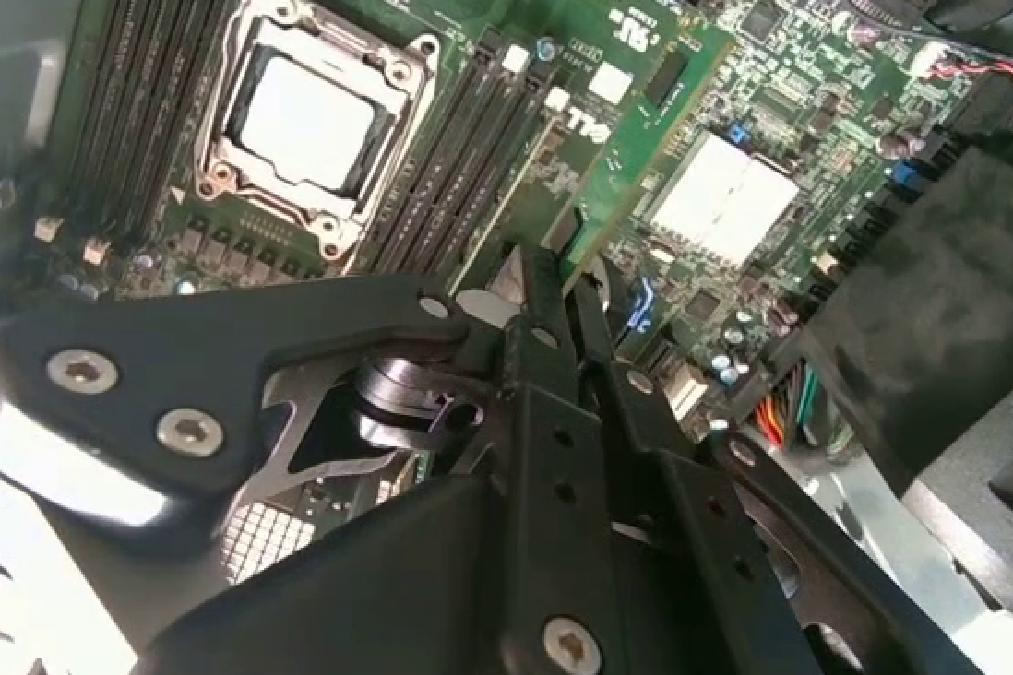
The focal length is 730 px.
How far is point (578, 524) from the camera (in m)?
0.081
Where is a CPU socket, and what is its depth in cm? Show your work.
Location: (318, 104)
Edges: (221, 65), (405, 157)
Apparent span = √((405 - 221)² + (157 - 65)²) = 206 px
Real span ≈ 7.6 cm
Depth = focal length × real span / apparent span = 730 × 7.6 / 206 = 26.9 cm
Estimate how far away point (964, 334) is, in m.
0.226
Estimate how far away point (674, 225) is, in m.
0.295
